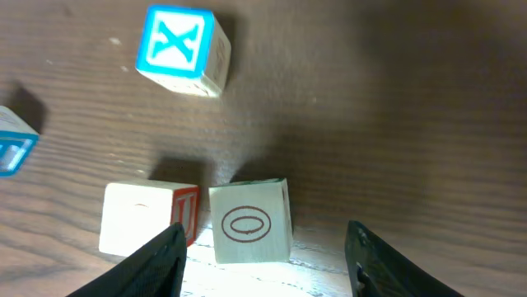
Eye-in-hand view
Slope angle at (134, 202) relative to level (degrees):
2
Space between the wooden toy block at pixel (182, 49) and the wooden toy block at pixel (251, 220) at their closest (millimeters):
43
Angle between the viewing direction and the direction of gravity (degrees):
9
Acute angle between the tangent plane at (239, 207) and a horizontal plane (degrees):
5
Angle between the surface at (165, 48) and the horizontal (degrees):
0
